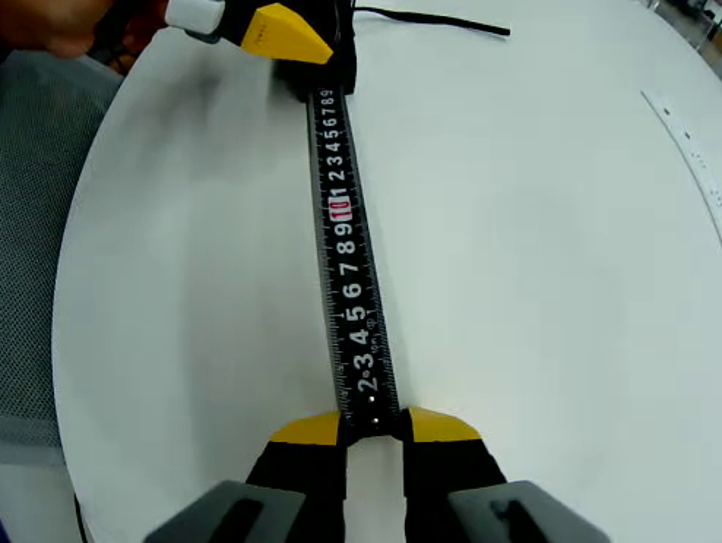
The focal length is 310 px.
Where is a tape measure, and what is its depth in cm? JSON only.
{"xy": [360, 350], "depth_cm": 11.4}
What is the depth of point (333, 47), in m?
0.148
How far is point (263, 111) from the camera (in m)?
0.183
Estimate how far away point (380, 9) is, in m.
0.208
